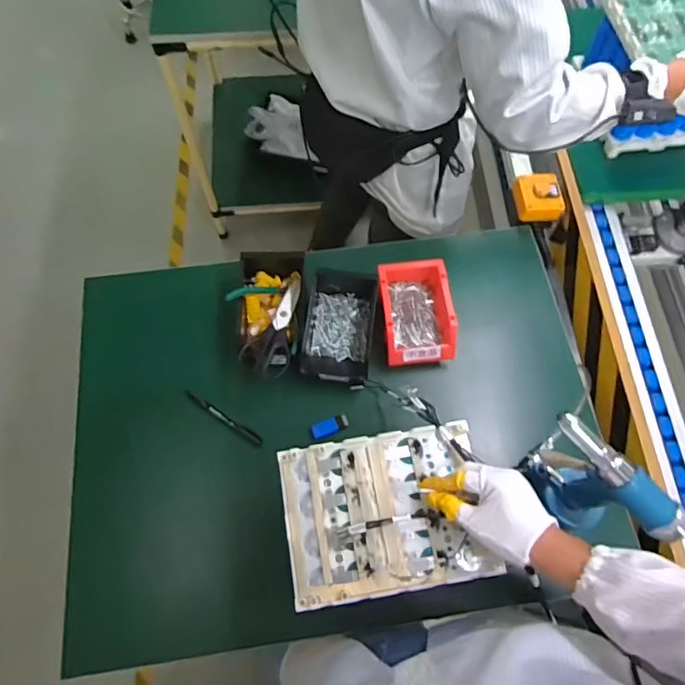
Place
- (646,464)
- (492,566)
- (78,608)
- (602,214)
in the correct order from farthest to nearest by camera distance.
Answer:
1. (602,214)
2. (646,464)
3. (78,608)
4. (492,566)

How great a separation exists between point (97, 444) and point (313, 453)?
372mm

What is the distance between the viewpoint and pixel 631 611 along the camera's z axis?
0.46 m

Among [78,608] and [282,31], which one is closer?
[78,608]

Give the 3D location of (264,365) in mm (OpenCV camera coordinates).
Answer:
(-119, 35, 787)

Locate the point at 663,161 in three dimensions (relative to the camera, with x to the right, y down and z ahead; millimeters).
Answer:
(634, -356, 1013)

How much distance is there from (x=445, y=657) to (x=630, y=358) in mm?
593

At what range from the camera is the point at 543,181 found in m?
0.96

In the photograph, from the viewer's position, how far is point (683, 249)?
3.520 feet

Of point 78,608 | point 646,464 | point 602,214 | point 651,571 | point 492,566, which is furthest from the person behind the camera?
point 602,214

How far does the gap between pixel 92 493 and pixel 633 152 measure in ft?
3.69

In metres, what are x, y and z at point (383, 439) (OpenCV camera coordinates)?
(0.051, 0.122, 0.647)

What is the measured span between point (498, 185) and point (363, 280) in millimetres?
803

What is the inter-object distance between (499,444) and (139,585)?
1.964ft

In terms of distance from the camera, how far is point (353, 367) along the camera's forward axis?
33.97 inches

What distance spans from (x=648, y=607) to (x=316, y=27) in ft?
3.03

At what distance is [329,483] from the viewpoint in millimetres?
630

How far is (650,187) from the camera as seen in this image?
103.7 centimetres

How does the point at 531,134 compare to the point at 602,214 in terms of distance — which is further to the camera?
the point at 602,214

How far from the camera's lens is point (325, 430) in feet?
2.63

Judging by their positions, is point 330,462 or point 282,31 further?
point 282,31

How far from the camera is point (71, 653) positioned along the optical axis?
681 millimetres

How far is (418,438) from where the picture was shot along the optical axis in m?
0.65
